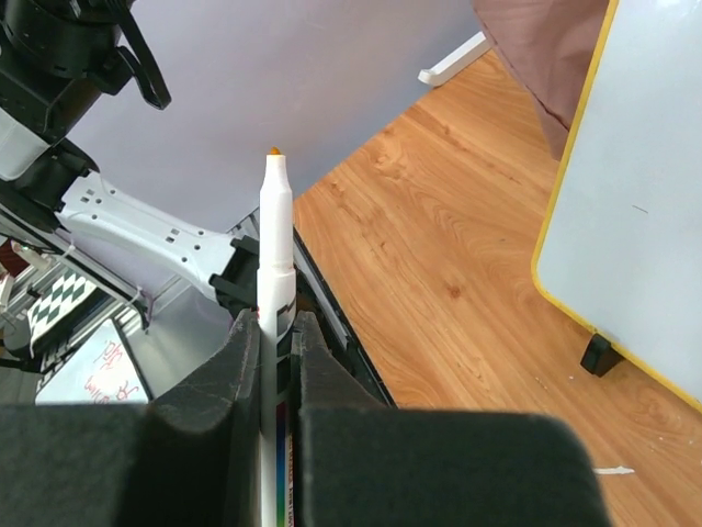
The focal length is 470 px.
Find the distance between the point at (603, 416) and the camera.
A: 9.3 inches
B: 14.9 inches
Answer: B
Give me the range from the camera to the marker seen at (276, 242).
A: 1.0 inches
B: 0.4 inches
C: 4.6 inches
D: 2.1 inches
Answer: C
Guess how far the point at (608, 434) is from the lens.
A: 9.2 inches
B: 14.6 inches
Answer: B
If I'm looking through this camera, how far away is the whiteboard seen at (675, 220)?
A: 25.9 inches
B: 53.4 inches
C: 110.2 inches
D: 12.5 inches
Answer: D
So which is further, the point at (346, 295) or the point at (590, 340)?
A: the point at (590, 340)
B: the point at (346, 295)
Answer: B
